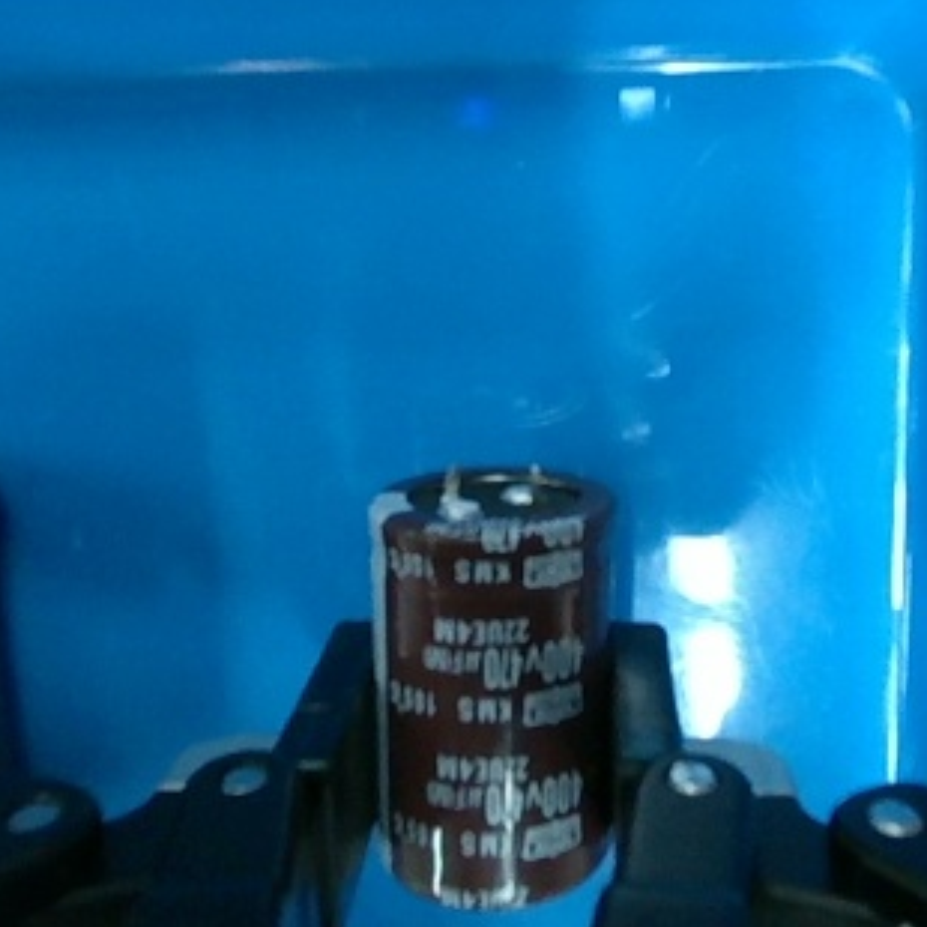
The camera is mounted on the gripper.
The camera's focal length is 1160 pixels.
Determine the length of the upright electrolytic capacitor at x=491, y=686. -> I'd guess 5.0 cm.
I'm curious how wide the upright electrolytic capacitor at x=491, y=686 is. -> 2.7 cm or so.
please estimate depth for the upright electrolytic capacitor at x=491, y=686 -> Around 12.8 cm.
